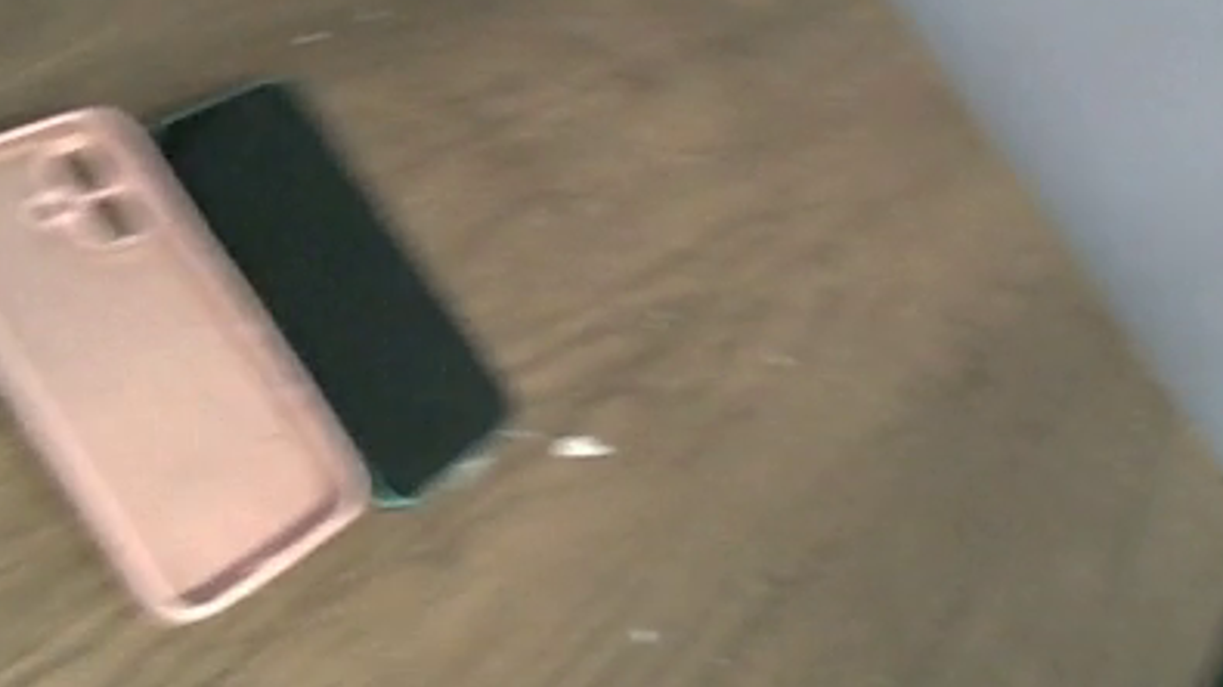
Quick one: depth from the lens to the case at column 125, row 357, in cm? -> approx. 35.8 cm
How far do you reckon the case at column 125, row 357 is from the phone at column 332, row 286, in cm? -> approx. 7.6 cm
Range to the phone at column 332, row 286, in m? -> approx. 0.403 m
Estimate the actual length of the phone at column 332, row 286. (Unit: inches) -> approx. 5.8 in
